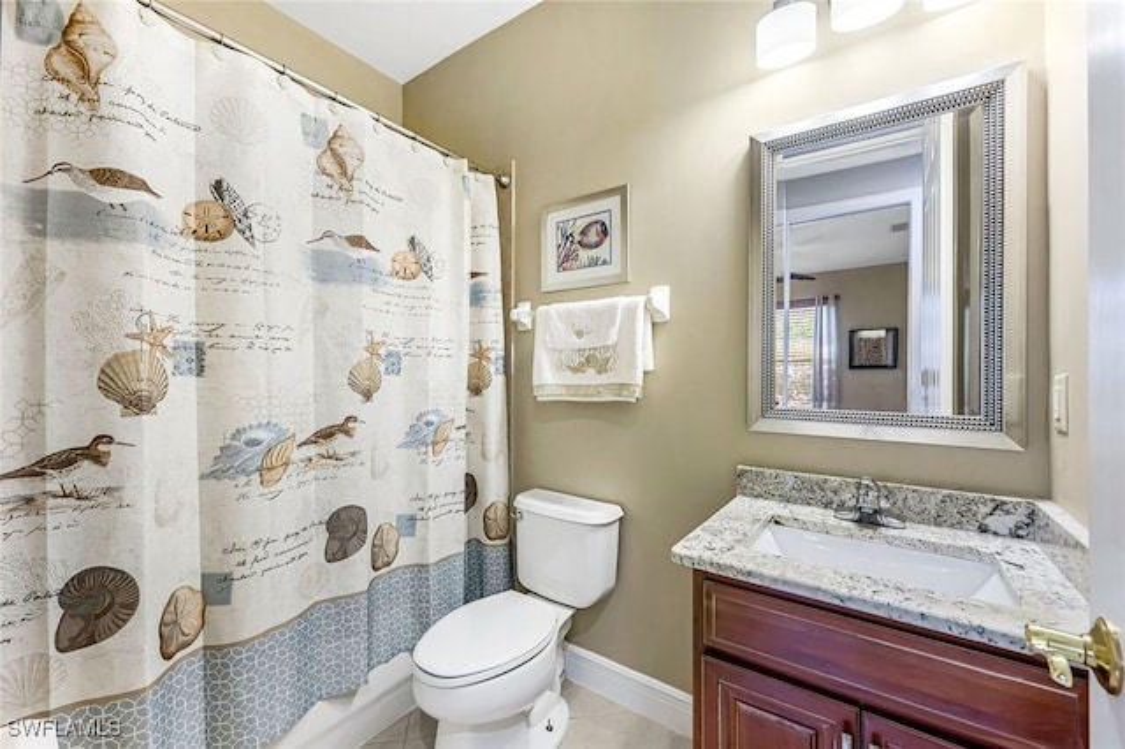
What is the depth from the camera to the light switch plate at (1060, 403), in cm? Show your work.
Edge pixels: (1060, 372), (1061, 434)
Actual size across the line of sight ≈ 12.9 cm
Size in the image = √((1061 - 1060)² + (434 - 372)²) = 62 px
Focal length ≈ 450 px
Depth = focal length × actual size / size in the image = 450 × 12.9 / 62 = 93.6 cm
